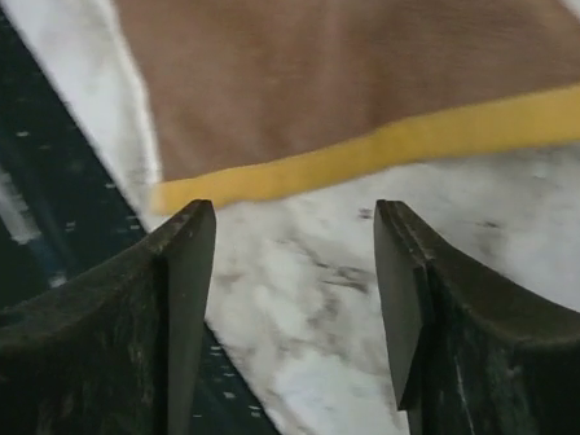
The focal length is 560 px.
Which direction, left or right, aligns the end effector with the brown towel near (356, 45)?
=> right
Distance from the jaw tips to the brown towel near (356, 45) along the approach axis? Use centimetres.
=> 8.1 cm
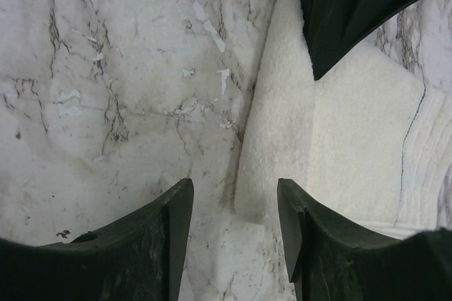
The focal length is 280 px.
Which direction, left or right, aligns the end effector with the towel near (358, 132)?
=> right
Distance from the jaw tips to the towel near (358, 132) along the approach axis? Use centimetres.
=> 8.5 cm
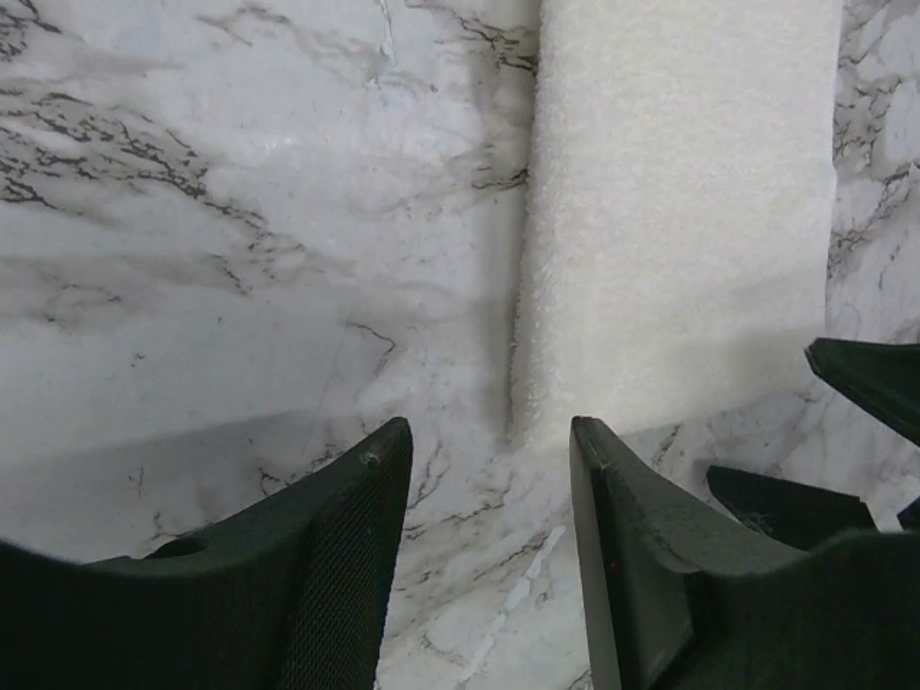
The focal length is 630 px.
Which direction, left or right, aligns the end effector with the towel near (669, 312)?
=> right
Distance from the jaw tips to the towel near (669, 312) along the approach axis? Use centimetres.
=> 7.2 cm
